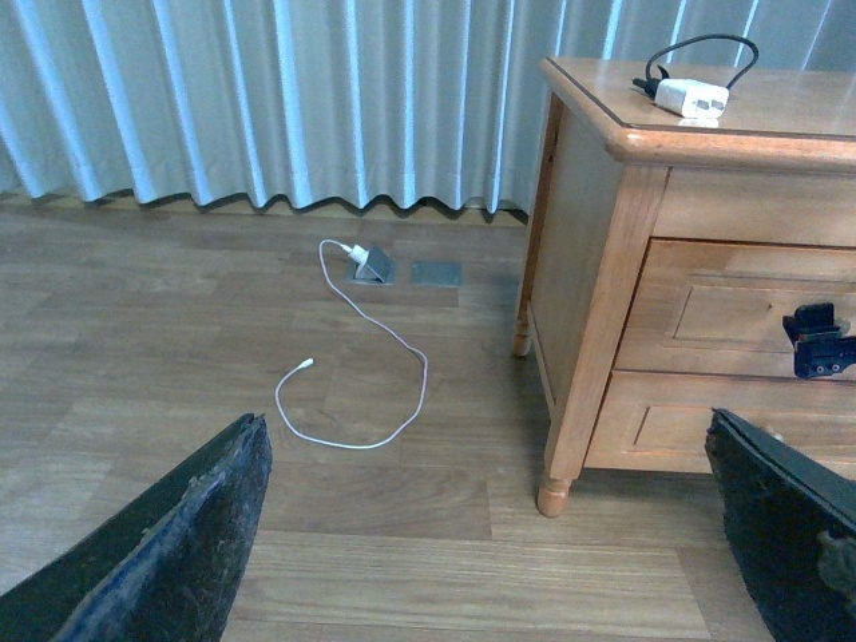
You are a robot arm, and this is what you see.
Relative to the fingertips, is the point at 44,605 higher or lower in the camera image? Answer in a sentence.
In the camera image, the point at 44,605 appears lower than the fingertips.
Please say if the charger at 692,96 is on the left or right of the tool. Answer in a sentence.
Horizontally, the charger at 692,96 is offset from the gripper to the right.
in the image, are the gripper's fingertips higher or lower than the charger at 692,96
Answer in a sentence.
In the image, the gripper's fingertips appear lower than the charger at 692,96.
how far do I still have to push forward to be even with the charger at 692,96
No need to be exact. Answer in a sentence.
Along the gripper's pointing direction, the charger at 692,96 lies ahead of the fingertips by 39 centimeters.
